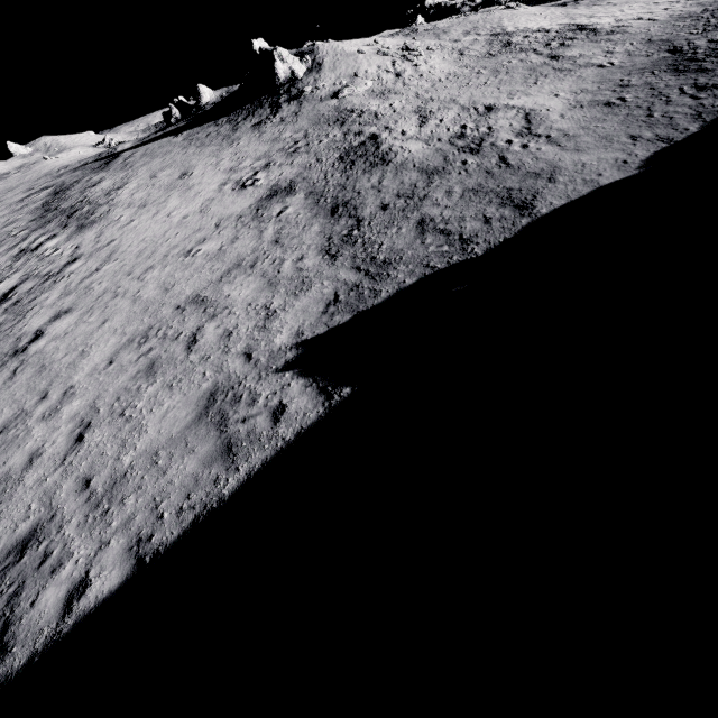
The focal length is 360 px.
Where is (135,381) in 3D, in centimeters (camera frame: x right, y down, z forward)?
(-575, 59, 922)

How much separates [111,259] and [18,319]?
3898 mm

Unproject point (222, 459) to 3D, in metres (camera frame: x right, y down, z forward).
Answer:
(-2.58, 1.90, 6.79)

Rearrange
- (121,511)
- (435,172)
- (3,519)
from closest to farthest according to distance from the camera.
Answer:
1. (121,511)
2. (3,519)
3. (435,172)

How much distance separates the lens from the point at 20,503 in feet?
23.8

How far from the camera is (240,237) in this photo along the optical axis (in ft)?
45.7

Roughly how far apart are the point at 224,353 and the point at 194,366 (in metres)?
0.81

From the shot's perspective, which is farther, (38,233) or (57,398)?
(38,233)

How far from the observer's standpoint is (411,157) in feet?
52.5

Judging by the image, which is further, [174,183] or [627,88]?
[174,183]

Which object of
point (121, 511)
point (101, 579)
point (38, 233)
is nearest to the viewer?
point (101, 579)

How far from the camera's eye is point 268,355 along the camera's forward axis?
8.84 m

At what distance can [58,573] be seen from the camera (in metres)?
5.91

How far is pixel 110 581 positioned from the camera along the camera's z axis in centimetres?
558

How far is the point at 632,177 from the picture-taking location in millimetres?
9953

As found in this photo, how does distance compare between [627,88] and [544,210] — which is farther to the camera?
[627,88]

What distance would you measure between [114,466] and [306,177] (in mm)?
14602

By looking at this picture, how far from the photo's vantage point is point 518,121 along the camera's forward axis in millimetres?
16047

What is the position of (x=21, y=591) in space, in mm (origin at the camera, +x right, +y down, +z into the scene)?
(-5491, 3792, 5848)

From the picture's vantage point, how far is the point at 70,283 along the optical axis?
46.8 ft

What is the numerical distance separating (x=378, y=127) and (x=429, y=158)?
21.5ft

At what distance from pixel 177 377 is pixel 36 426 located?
3633mm

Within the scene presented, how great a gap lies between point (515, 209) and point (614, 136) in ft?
17.8
